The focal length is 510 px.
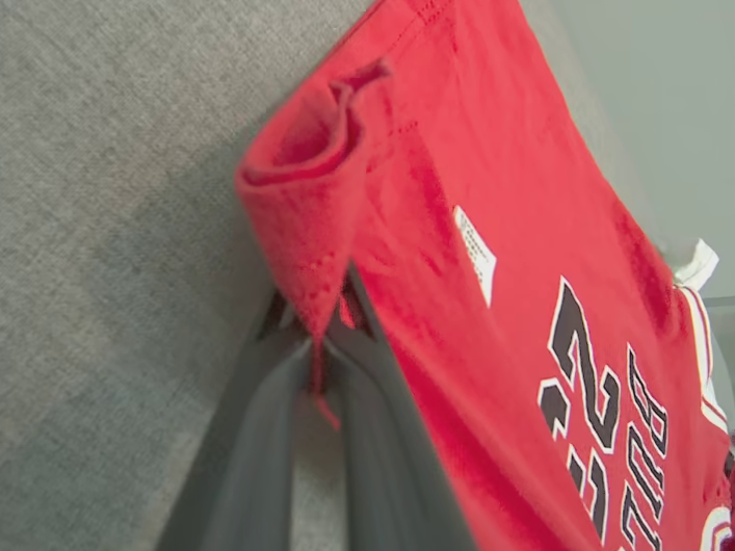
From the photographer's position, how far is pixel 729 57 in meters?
0.578

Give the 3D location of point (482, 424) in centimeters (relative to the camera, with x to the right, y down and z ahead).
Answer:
(3.5, 4.7, 17.0)

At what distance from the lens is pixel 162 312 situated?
0.115m

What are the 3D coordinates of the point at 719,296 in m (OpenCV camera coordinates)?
(0.541, 0.031, 0.855)

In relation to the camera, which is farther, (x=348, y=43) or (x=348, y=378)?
(x=348, y=43)

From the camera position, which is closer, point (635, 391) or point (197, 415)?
point (197, 415)

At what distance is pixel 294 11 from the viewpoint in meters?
0.145

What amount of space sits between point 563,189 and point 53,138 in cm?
23.7

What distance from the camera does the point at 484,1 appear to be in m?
0.228

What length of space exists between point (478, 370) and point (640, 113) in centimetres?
61.8

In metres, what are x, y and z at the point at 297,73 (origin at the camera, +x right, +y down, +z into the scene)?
(-0.020, -0.059, 0.144)

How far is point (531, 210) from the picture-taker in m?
0.235

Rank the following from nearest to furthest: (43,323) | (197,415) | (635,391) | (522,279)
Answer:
1. (43,323)
2. (197,415)
3. (522,279)
4. (635,391)

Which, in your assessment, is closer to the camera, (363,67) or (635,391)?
(363,67)

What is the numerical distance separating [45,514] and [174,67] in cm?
10.5

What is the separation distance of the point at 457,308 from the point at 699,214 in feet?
2.347

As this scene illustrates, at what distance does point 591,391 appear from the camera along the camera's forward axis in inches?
10.02

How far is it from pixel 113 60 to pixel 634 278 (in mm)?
320

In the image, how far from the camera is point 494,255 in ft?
0.667

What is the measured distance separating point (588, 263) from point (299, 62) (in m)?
0.196

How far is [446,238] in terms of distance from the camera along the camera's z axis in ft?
0.570

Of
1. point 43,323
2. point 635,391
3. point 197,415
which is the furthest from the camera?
point 635,391

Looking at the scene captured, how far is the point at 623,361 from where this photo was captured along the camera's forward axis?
29.0 centimetres
